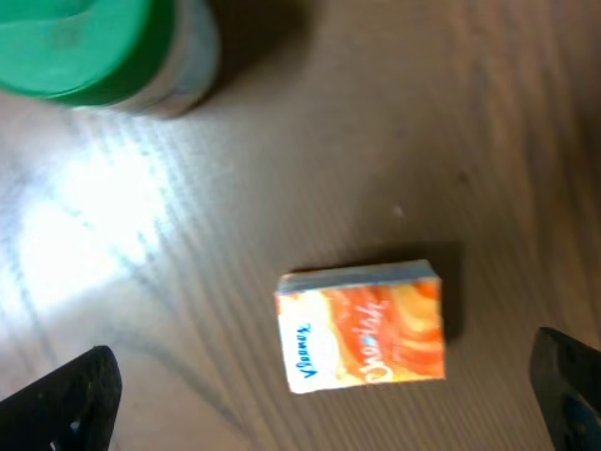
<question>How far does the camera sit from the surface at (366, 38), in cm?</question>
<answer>18.8 cm</answer>
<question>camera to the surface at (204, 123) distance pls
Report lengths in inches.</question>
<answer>7.9 in</answer>
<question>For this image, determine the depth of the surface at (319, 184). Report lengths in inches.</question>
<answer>7.9 in</answer>
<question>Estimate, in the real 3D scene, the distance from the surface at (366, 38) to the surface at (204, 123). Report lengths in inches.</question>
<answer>3.4 in</answer>
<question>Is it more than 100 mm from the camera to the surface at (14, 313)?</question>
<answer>Yes</answer>
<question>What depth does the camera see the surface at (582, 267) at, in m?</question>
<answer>0.202 m</answer>
